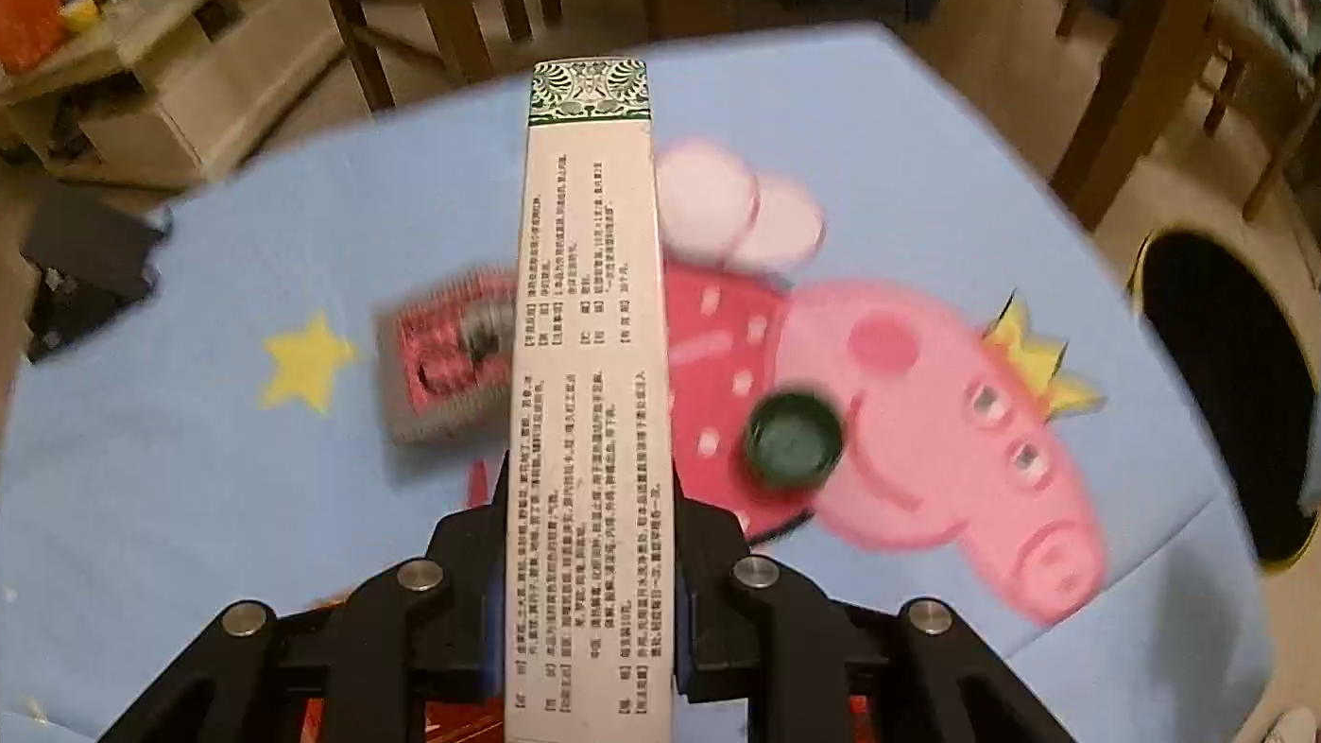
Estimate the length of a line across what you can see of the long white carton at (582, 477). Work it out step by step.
True size ≈ 2.2 cm
Opposite edges: (507, 477), (672, 478)
Size in pixels = √((672 − 507)² + (478 − 477)²) = 165 px
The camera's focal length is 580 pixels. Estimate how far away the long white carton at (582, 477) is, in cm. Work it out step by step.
Depth = focal length × true size ÷ size in pixels = 580 × 2.2 ÷ 165 = 7.7 cm
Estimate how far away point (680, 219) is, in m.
0.233
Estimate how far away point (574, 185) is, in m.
0.095
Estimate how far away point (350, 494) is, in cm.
19.5
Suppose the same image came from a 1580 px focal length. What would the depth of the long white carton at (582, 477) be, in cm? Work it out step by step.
Depth = focal length × true size ÷ size in pixels = 1580 × 2.2 ÷ 165 = 21.1 cm
